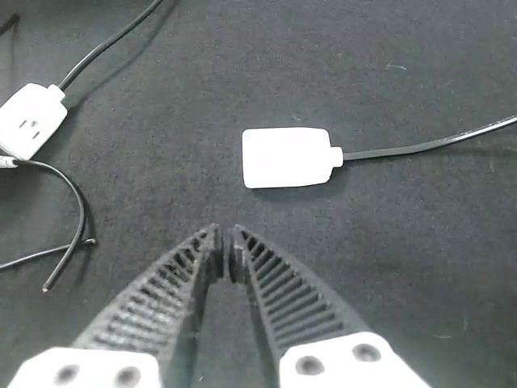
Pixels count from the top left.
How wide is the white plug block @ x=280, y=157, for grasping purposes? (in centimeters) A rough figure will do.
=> 3 centimeters
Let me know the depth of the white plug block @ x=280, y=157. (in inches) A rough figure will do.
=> 8 inches
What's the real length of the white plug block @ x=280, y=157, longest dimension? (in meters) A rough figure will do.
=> 0.05 meters
